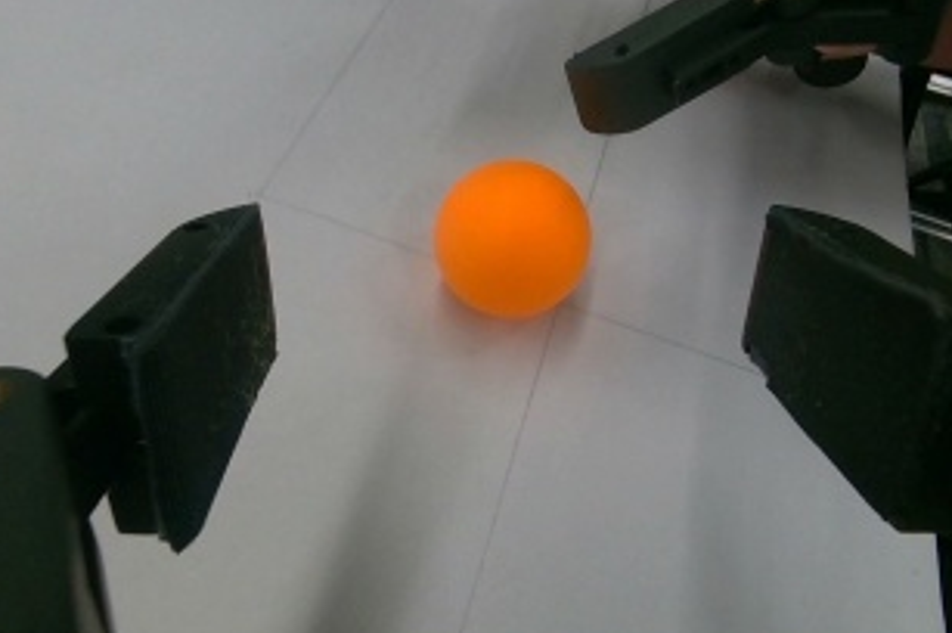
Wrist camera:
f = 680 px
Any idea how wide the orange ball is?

38 mm

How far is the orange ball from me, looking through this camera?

Maybe 158 mm.

